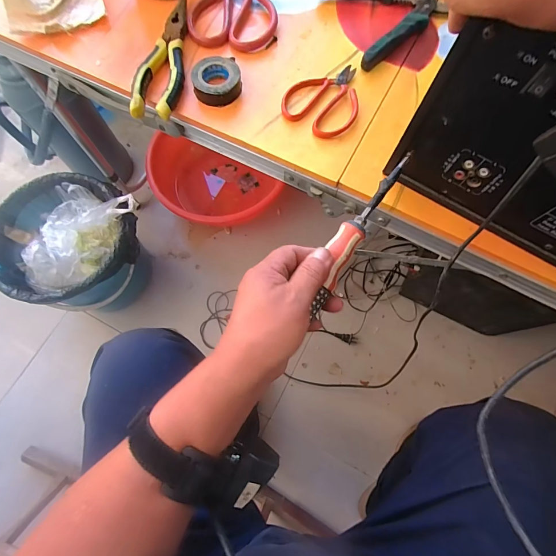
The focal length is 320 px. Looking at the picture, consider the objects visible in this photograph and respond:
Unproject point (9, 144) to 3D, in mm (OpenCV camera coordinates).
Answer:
(-790, -392, 940)

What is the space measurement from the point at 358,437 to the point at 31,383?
84.7 centimetres

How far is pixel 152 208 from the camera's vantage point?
0.91 m

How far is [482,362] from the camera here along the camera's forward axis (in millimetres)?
794

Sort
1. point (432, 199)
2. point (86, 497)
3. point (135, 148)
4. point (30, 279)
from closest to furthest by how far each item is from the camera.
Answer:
point (86, 497), point (432, 199), point (30, 279), point (135, 148)

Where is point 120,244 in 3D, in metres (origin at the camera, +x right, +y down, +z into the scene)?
(-0.317, -0.066, 0.641)

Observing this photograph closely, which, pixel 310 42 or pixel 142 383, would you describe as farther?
pixel 310 42

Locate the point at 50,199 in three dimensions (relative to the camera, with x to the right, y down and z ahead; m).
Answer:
(-0.484, -0.165, 0.677)

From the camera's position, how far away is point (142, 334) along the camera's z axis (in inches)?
15.41

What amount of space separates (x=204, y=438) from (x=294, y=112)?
1.103ft

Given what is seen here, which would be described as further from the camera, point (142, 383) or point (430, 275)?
point (430, 275)

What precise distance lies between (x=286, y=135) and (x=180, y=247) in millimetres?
607

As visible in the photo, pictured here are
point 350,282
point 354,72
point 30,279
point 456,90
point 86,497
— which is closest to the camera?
point 86,497

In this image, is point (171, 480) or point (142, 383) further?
point (142, 383)

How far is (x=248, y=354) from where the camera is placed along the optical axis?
22.9cm

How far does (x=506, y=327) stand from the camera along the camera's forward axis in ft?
2.44

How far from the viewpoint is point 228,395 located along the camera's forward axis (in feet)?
0.75

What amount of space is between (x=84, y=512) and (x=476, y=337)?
866 millimetres

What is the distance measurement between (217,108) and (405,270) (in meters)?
0.65

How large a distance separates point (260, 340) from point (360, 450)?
0.66m

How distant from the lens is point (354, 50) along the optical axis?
39.6cm

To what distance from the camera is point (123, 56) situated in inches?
15.56

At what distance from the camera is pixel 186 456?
0.731 feet
